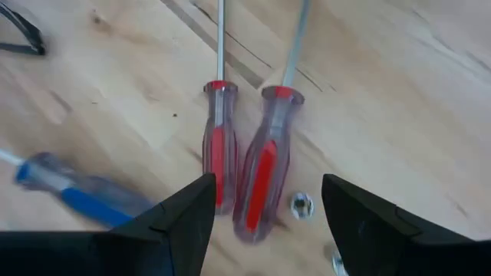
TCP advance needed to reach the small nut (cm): 4.4
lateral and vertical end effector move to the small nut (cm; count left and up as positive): -2.6, -4.4
